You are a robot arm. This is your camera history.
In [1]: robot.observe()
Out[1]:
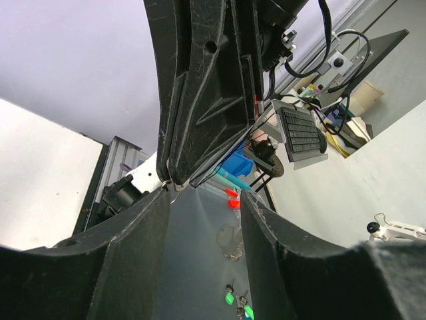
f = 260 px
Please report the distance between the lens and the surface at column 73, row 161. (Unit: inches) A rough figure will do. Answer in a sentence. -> In camera coordinates, the surface at column 73, row 161 has a depth of 26 inches.
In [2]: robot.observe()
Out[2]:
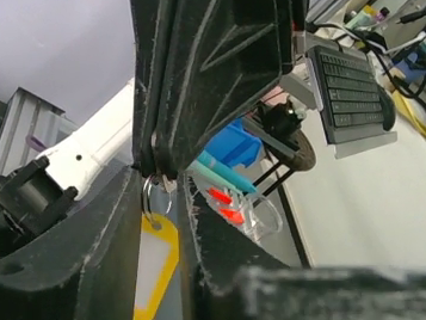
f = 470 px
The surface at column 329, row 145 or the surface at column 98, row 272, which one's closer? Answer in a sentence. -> Checking the surface at column 98, row 272 against the surface at column 329, row 145, the one with less depth is the surface at column 98, row 272.
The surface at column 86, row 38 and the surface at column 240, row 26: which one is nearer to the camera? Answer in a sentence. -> Looking at the surface at column 86, row 38 and the surface at column 240, row 26, the camera sits closer to the surface at column 240, row 26.
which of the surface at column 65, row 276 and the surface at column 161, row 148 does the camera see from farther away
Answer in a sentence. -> Of the surface at column 65, row 276 and the surface at column 161, row 148, the more remote from the camera is the surface at column 161, row 148.
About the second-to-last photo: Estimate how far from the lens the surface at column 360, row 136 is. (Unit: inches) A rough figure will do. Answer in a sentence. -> The surface at column 360, row 136 sits 99 inches from the camera.
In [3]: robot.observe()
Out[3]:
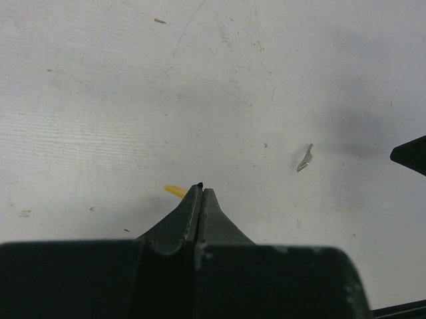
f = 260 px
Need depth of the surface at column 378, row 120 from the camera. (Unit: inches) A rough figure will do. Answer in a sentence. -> The photo places the surface at column 378, row 120 at a depth of 16 inches.
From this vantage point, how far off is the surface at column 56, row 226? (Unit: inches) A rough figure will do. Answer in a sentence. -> The surface at column 56, row 226 has a depth from the camera of 9 inches.
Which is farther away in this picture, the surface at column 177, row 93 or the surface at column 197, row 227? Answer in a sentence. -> Of the surface at column 177, row 93 and the surface at column 197, row 227, the one sitting further away is the surface at column 177, row 93.
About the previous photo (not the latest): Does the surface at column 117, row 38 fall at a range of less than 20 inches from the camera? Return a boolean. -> False
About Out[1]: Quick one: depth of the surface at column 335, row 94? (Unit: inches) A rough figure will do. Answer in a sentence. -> From the look of it, the surface at column 335, row 94 is 23 inches from the camera.
